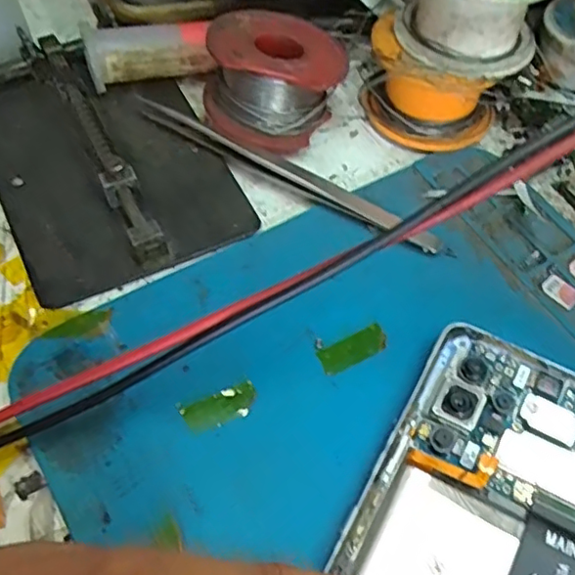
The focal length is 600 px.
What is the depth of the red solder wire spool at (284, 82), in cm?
22.6
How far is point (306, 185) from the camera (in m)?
0.221
